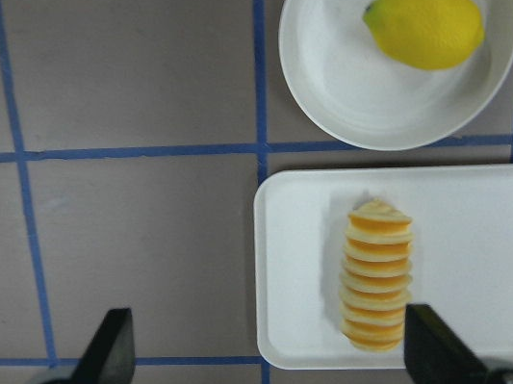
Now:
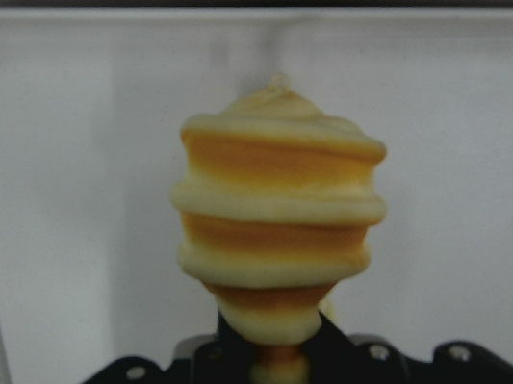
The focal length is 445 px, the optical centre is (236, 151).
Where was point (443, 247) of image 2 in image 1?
[431, 236]
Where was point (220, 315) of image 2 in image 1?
on the gripper
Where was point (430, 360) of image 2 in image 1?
on the gripper
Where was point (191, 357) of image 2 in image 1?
on the gripper
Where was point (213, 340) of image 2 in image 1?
on the gripper
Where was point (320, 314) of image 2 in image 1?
on the gripper
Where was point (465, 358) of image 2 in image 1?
on the gripper
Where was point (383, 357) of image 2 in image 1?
on the gripper
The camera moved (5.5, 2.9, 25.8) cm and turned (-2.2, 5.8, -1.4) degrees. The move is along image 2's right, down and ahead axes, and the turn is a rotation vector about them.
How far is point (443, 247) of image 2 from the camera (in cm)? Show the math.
Match in image 1: (431, 236)
Lens distortion: small
Corrected for the turn = (431, 236) rotated by (2.2, -5.8, 1.4) degrees = (377, 220)
Parallax in x = 377 - 443 = -66 px
Pixels from centre = 377 - 236 = 141 px
Depth = (focal length × move right - pixels from centre × move ahead) / parallax = (445 × 5.5 - 141 × 25.8) / (-66) = (2447.5 - 3637.8) / (-66) = -1190.3 / (-66) = 18.0 cm
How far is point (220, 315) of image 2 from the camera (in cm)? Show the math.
Match in image 1: it moves with the camera, so can't triangulate
Depth by eye ≈ 13.2 cm
